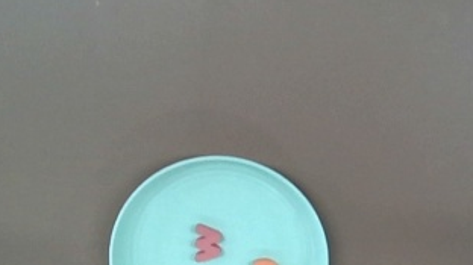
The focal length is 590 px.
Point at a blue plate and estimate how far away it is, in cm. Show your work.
Location: (219, 253)
Edges: (109, 259), (328, 259)
Size in the image = 328 - 109 = 219 px
True size ≈ 19.8 cm
Distance from the camera = focal length × true size / size in the image = 590 × 19.8 / 219 = 53.3 cm
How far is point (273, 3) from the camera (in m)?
0.50
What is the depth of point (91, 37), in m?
0.51
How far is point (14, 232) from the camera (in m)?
0.55
